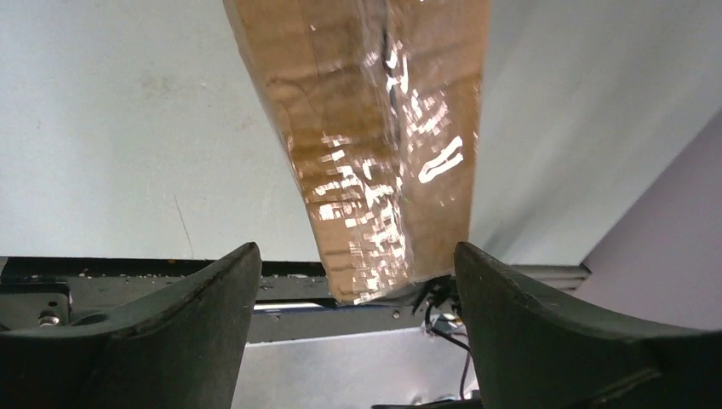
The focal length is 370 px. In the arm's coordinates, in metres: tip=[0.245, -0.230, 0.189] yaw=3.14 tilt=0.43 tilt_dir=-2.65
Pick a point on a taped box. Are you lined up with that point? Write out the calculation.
Taped box: pixel (377, 146)
Going straight down, the gripper lands at: (349, 234)
Offset right in the image ≈ 0.011 m
Offset up in the image ≈ 0.041 m
Image right, in the arm's axes = (cos(yaw), sin(yaw)) = (cos(3.14), sin(3.14)) = (-1.000, 0.002)
Image up, in the arm's axes = (-sin(yaw), cos(yaw)) = (-0.002, -1.000)
Move = offset right × image right + offset up × image up = 0.011 × (-1.000, 0.002) + 0.041 × (-0.002, -1.000) = (-0.011, -0.041) m
New position = tip + move = (0.245, -0.230) + (-0.011, -0.041) = (0.234, -0.271) m
Distance to move = √((-0.011)² + (-0.041)²) = 0.042 m
Lined up (within 0.02 m)? 0.042 ≥ 0.02, so no
